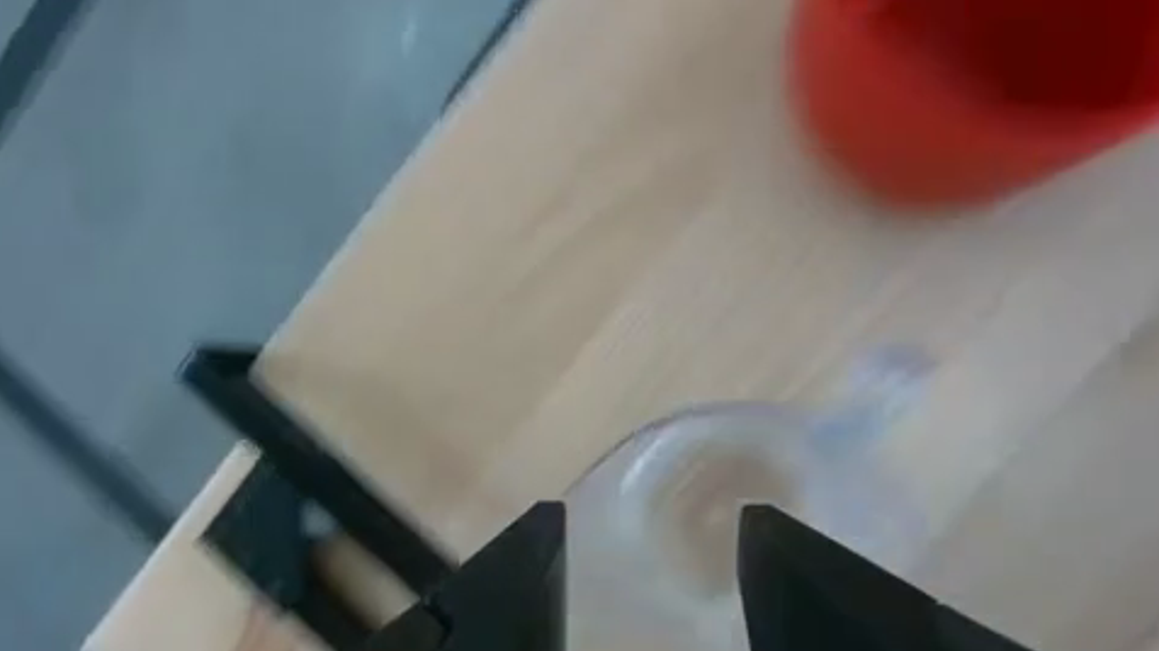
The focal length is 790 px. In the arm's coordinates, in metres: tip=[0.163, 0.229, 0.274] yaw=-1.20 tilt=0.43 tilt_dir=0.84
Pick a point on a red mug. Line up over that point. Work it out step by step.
Red mug: pixel (990, 61)
Where the gripper would land: (706, 476)
Gap right in the picture ~ 0.081 m
Gap up in the picture ~ 0.119 m
Picture right, in the arm's axes = (cos(yaw), sin(yaw)) = (cos(-1.20), sin(-1.20)) = (0.362, -0.932)
Picture up, in the arm's axes = (-sin(yaw), cos(yaw)) = (0.932, 0.362)
Move = gap right * picture right + gap up * picture up = 0.081 * (0.362, -0.932) + 0.119 * (0.932, 0.362) = (0.140, -0.032) m
New position = tip + move = (0.163, 0.229) + (0.140, -0.032) = (0.303, 0.197) m
Distance to move = sqrt(0.140**2 + (-0.032)**2) = 0.144 m
Already lined up (within 0.02 m)? 0.144 >= 0.02, so no
